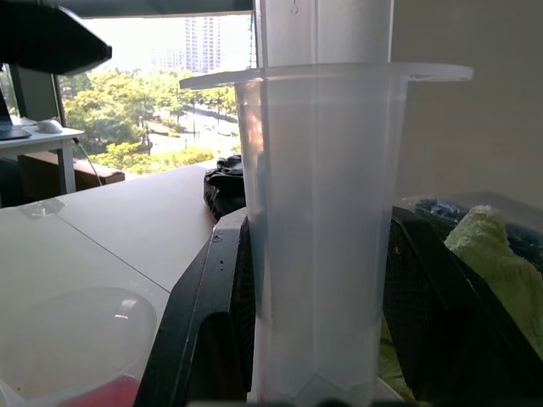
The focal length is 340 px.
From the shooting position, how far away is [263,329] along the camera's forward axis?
0.283 feet

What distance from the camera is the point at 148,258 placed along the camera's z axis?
0.433 metres

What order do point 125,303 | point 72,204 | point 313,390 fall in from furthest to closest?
point 72,204, point 125,303, point 313,390

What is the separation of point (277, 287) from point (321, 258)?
0.013 meters

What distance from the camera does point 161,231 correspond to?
1.668ft

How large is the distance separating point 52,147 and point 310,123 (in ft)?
3.382

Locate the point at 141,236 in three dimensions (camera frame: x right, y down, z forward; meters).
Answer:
(-0.181, 0.050, 0.487)

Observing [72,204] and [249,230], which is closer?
[249,230]

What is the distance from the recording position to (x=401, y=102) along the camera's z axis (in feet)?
0.226

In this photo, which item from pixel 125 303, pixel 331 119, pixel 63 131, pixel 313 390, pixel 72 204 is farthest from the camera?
pixel 63 131

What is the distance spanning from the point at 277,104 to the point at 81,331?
317 millimetres

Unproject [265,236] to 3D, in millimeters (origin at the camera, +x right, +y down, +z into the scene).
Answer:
(0, 8, 78)

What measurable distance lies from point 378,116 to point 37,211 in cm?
62.0

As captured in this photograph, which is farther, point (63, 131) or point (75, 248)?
point (63, 131)

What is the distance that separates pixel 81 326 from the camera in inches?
11.96

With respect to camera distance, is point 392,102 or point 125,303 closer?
point 392,102

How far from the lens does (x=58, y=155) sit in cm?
92.2

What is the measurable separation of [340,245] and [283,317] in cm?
2.4

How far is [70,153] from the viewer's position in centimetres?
92.9

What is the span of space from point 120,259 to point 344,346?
403 millimetres

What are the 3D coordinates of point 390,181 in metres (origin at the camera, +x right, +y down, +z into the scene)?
(0.028, -0.005, 0.074)

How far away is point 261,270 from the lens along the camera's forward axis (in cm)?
8.1

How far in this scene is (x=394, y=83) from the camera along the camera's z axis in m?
0.066
